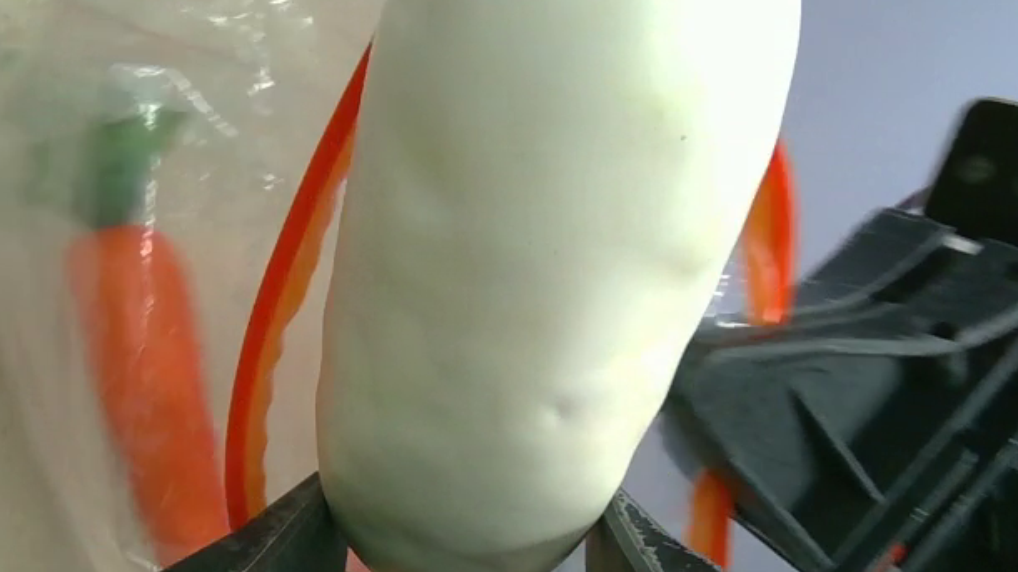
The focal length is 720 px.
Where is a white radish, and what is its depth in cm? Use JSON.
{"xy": [579, 82], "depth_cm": 7.6}
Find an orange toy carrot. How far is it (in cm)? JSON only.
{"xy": [127, 280], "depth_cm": 31.8}
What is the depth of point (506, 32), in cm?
7.6
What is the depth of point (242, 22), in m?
0.40
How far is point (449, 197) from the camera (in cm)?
8.5
